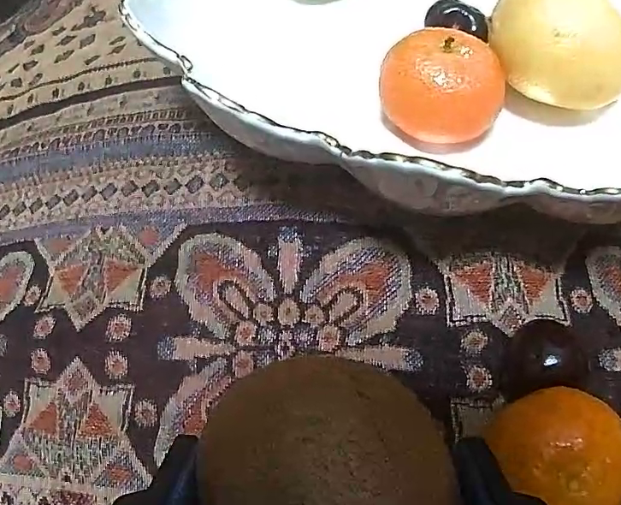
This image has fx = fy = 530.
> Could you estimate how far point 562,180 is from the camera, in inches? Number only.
7.2
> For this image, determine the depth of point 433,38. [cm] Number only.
17.4
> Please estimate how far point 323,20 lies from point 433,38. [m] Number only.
0.082
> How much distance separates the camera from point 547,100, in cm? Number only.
18.1
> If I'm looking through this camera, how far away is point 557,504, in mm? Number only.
109
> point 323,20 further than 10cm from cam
Yes.
